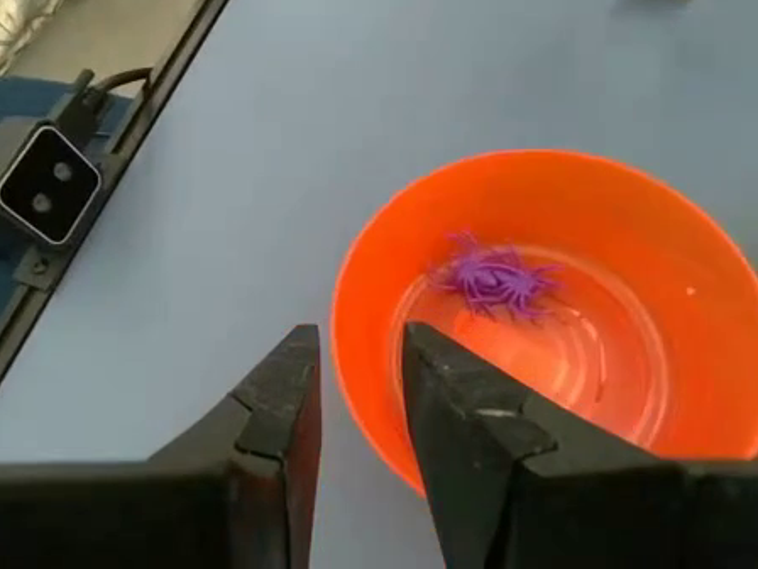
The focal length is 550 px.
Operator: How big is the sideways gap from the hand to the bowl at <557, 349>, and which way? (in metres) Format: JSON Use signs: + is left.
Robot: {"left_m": -0.077}
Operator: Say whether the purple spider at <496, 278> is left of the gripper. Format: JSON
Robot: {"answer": false}
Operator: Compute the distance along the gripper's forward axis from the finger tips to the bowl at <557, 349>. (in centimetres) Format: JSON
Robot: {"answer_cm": 7.1}
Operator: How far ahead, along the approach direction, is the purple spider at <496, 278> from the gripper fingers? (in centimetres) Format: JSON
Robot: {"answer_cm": 9.1}
